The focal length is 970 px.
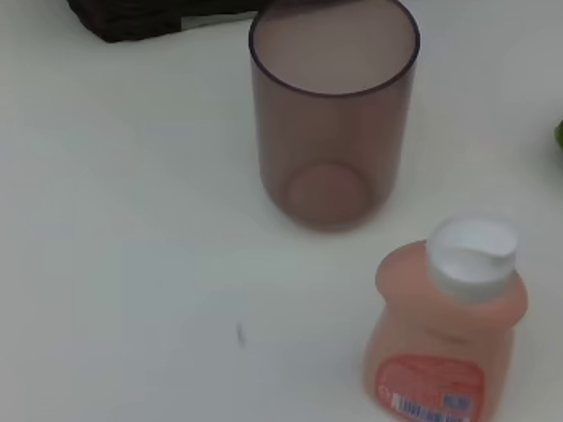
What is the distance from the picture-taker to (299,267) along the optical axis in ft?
1.472

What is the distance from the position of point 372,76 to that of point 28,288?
182 millimetres

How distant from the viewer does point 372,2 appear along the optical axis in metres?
0.406

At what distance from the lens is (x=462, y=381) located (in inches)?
13.93

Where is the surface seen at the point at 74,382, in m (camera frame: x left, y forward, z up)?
(0.088, 0.412, -0.073)

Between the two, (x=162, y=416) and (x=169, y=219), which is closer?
(x=162, y=416)

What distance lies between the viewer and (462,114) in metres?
0.510

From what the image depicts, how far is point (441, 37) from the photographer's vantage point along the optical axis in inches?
21.57

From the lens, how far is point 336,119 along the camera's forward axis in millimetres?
383

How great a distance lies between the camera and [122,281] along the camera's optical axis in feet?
1.459

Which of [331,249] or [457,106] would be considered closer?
[331,249]

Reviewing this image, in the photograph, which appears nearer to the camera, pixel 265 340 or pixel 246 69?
pixel 265 340

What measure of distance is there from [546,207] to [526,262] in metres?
0.035

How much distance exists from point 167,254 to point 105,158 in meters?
0.071

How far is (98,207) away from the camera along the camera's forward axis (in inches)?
18.60

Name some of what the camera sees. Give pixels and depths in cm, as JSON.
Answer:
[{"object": "mauve cup", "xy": [332, 101], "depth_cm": 37.3}, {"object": "pink bottle", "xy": [449, 334], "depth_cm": 33.1}]

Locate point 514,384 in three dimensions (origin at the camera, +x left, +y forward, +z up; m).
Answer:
(-0.097, 0.410, -0.072)

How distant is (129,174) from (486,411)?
21.2 cm
